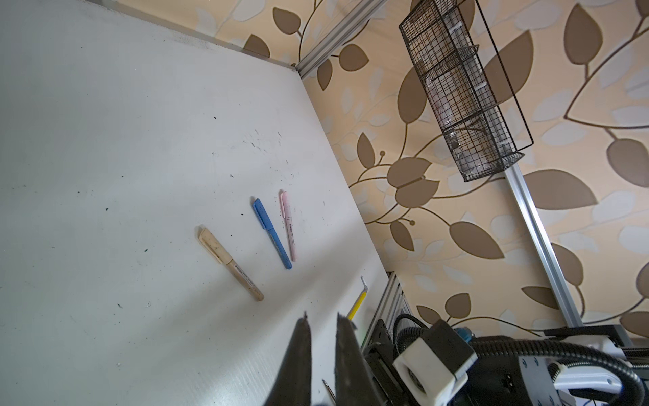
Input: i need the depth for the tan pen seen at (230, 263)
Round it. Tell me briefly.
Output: I'd estimate 0.33 metres.
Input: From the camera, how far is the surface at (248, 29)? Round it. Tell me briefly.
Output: Maybe 0.53 metres.
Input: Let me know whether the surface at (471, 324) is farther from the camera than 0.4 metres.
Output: Yes.
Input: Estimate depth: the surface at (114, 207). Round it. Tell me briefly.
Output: Close to 0.26 metres.
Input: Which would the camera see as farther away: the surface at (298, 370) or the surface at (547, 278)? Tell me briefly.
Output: The surface at (547, 278) is farther.
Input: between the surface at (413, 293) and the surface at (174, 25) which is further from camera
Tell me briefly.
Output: The surface at (413, 293) sits farther back.
